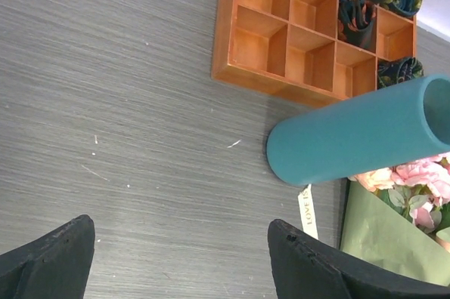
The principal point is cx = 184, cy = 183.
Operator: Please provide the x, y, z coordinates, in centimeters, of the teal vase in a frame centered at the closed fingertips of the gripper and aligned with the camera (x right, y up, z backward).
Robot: (19.8, 7.1, -14.1)
